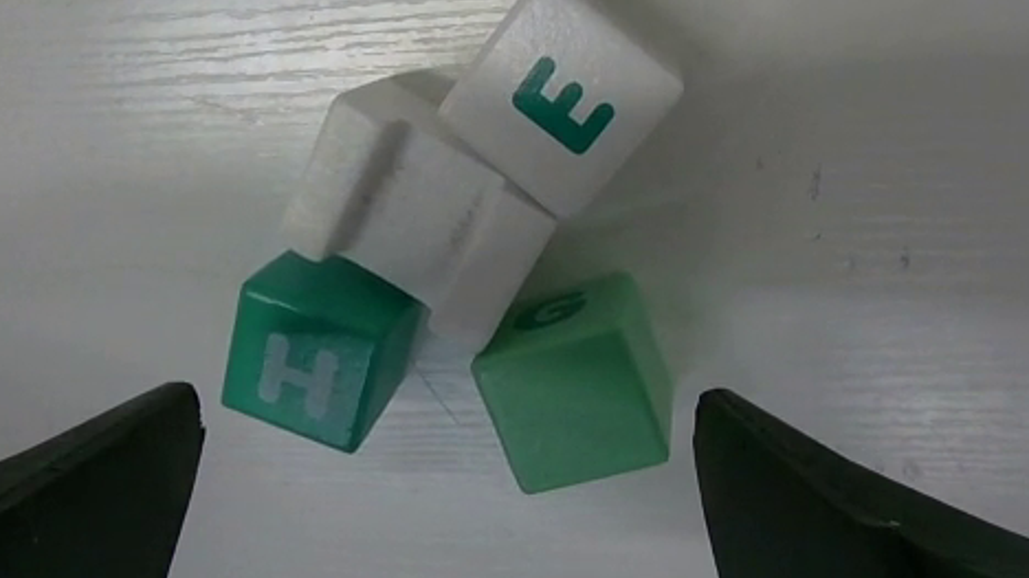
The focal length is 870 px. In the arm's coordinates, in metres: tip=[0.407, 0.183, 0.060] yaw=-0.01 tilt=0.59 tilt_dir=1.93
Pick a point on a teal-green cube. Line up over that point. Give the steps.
Teal-green cube: at (572, 374)
Going straight down, the gripper lands at: (463, 378)
Offset right in the image ~ 0.020 m
Offset up in the image ~ 0.002 m
Image right, in the arm's axes = (cos(yaw), sin(yaw)) = (cos(-0.01), sin(-0.01)) = (1.000, -0.010)
Image up, in the arm's axes = (-sin(yaw), cos(yaw)) = (0.010, 1.000)
Move = offset right * image right + offset up * image up = 0.020 * (1.000, -0.010) + 0.002 * (0.010, 1.000) = (0.020, 0.002) m
Goal = tip + move = (0.407, 0.183) + (0.020, 0.002) = (0.427, 0.185) m
Length of the move = sqrt(0.020**2 + 0.002**2) = 0.02010 m
Already lined up (within 0.02 m)? 0.02010 >= 0.02, so no
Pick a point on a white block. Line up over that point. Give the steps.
White block: at (568, 93)
Going straight down, the gripper lands at: (463, 378)
Offset right in the image ~ 0.018 m
Offset up in the image ~ 0.052 m
Image right, in the arm's axes = (cos(yaw), sin(yaw)) = (cos(-0.01), sin(-0.01)) = (1.000, -0.010)
Image up, in the arm's axes = (-sin(yaw), cos(yaw)) = (0.010, 1.000)
Move = offset right * image right + offset up * image up = 0.018 * (1.000, -0.010) + 0.052 * (0.010, 1.000) = (0.019, 0.052) m
Goal = tip + move = (0.407, 0.183) + (0.019, 0.052) = (0.426, 0.235) m
Length of the move = sqrt(0.019**2 + 0.052**2) = 0.055 m
Already lined up (within 0.02 m)? 0.055 >= 0.02, so no
